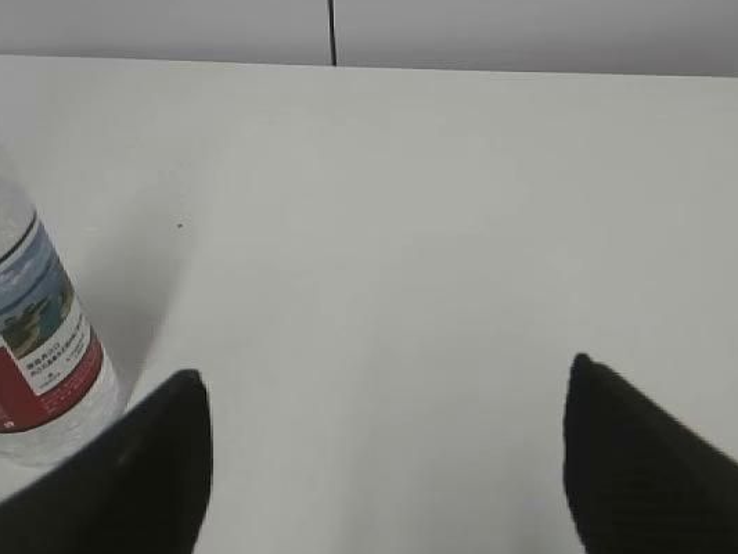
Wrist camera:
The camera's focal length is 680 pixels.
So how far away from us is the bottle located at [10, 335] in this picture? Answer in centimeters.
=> About 27.0cm
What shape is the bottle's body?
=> It is roughly cylindrical.
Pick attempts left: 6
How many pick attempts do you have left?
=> I have 6 pick attempts left.
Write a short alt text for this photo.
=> A labelled plastic bottle stands at the left of a mostly bare, pale tabletop, with dark gripper fingers in the lower corners.
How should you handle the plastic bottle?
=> Grip it gently around the sides and keep it upright so that it doesn't get crushed or tip over.
